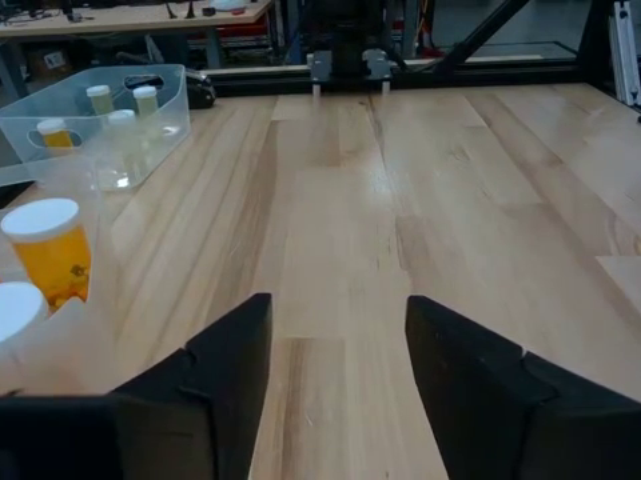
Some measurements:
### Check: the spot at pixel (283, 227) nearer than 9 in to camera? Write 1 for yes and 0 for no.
0

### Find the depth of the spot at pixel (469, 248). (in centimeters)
34.3 cm

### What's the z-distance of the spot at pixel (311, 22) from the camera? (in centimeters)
64.4 cm

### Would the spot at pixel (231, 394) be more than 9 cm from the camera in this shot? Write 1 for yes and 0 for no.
0

